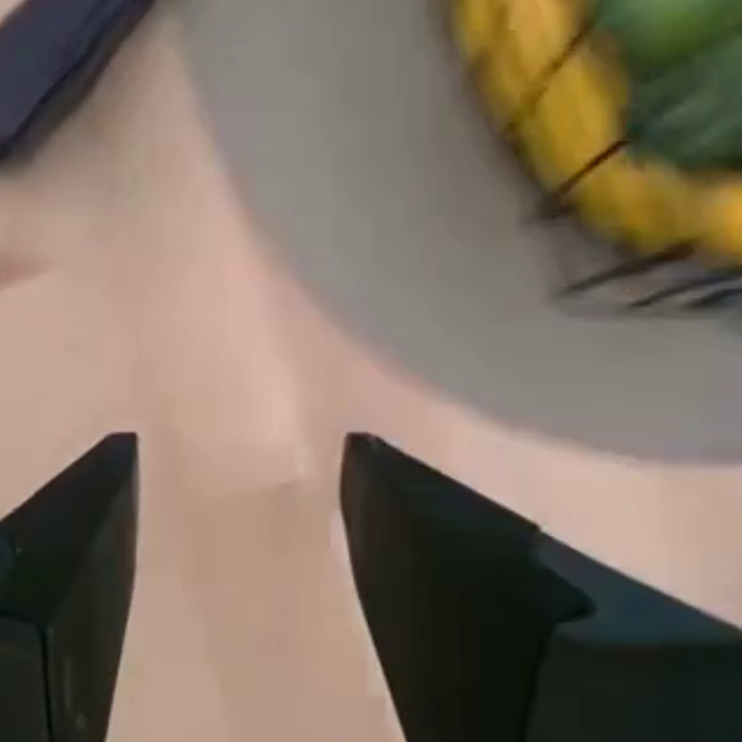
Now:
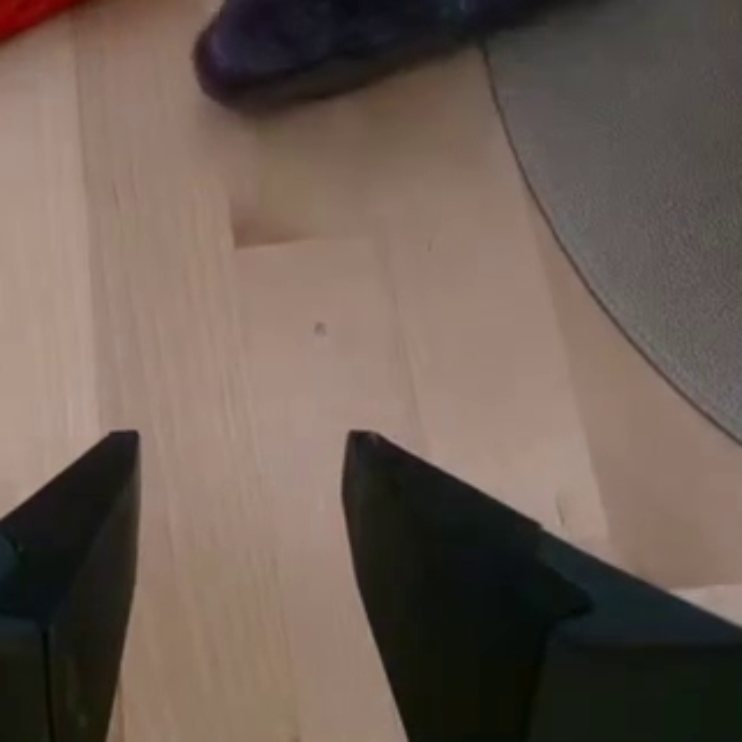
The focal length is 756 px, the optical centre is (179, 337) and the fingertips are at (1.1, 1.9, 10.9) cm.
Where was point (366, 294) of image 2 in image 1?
[108, 308]
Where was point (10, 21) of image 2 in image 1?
out of view
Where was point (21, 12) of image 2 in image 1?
out of view
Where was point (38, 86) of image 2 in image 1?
out of view
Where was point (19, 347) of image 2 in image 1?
out of view
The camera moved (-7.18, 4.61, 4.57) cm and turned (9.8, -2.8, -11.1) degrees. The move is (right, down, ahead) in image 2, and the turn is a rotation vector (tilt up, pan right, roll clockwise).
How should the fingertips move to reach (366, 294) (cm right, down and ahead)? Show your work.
In image 1: (108, 308)
Lens distortion: small
With the camera's turn undone = (108, 308) rotated by (-9.8, 2.8, 11.1) degrees = (139, 427)
Parallax in x = 139 - 366 = -227 px
Pixels from centre = 139 - 179 = -40 px
Depth = (focal length * move right - pixels from centre * move ahead) / parallax = (756 * (-7.18) - (-40) * 4.57) / (-227) = (-5428.08 - (-182.8)) / (-227) = -5245.28 / (-227) = 23.1 cm
Right of the camera = (x - centre x) * depth / focal length = (366 - 179) * 23.1 / 756 = 5.7 cm
Down from the camera = (y - centre y) * depth / focal length = (294 - 337) * 23.1 / 756 = -1.3 cm
From the fingertips = (right, down, depth) - fingertips = (5.7, -1.3, 23.1) - (1.1, 1.9, 10.9) = (4.6, -3.2, 12.2) cm
If I closed now, would that point be between the fingertips? no
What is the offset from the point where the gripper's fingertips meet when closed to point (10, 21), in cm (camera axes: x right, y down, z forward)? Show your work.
In image 1: out of view, so can't triangulate
Estimated depth: about 25.7 cm
Right of the camera = (x - centre x) * depth / focal length = (10 - 179) * 25.7 / 756 = -5.7 cm
Down from the camera = (y - centre y) * depth / focal length = (21 - 337) * 25.7 / 756 = -10.7 cm
From the fingertips = (right, down, depth) - fingertips = (-5.7, -10.7, 25.7) - (1.1, 1.9, 10.9) = (-6.8, -12.6, 14.8) cm
If I closed now, would that point be between the fingertips? no
